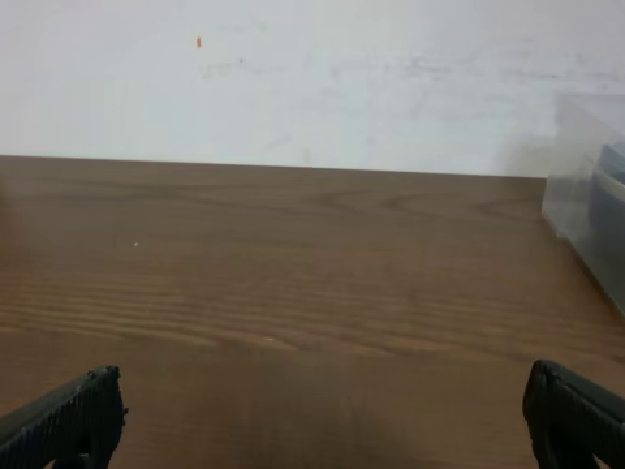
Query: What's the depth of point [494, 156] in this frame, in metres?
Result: It's about 0.571 m away.
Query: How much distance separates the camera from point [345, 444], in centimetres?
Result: The camera is 25.6 cm from point [345, 444].
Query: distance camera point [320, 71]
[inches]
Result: Depth: 20.8 in.
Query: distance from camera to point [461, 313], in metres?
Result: Somewhere near 0.360 m.
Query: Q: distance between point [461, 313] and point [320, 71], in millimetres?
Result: Around 340 mm.
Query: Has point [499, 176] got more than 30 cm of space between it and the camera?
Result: yes
